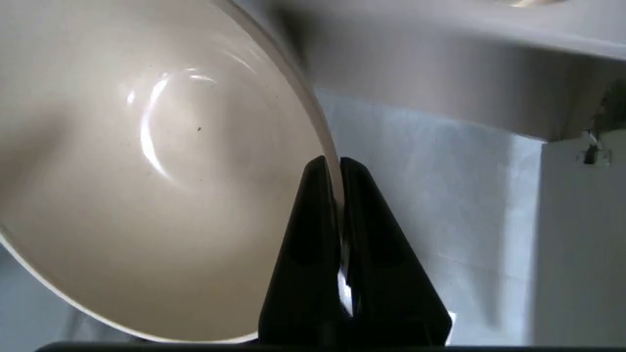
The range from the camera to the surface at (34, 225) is 146 mm.
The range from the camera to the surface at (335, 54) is 539 mm.
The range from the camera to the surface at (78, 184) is 160 mm.
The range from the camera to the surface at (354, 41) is 532 mm.
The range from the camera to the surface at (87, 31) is 134 mm.
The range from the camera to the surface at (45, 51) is 134 mm.
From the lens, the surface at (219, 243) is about 167 mm away.
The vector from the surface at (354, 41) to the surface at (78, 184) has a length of 476 mm.
